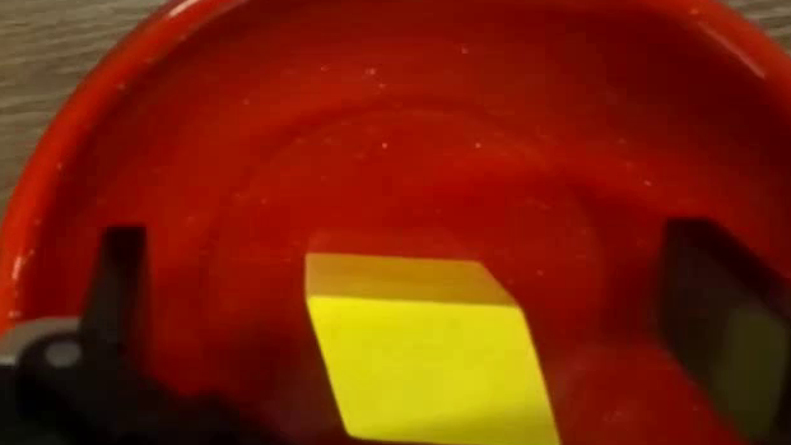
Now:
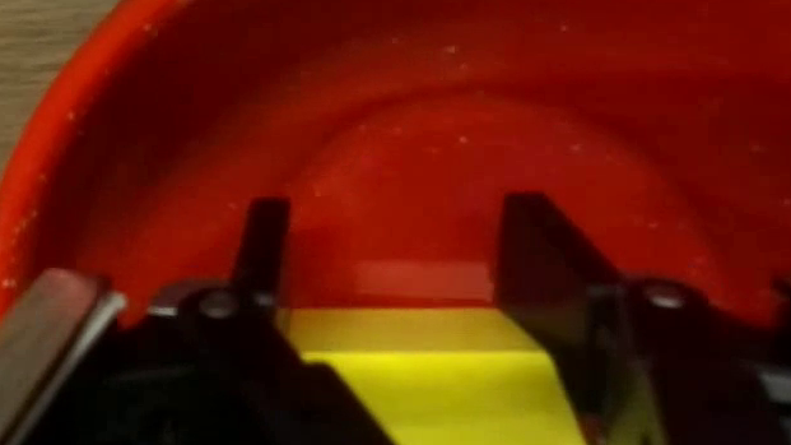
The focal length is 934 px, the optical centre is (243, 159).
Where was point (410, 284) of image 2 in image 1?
hidden
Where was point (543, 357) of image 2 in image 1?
moved
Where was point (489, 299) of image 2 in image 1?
hidden
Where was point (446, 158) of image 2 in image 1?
[367, 171]
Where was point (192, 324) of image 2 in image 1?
on the gripper
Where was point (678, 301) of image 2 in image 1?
on the gripper
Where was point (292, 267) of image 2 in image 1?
moved
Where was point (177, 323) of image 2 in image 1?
on the gripper
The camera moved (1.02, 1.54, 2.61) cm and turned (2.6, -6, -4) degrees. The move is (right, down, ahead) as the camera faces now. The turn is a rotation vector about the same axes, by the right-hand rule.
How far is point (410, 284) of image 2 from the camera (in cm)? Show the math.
Match in image 1: hidden, so can't triangulate
Depth by eye ~ 18.6 cm
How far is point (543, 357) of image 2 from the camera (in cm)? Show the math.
Match in image 1: it moved, so can't triangulate
Depth by eye ~ 14.2 cm
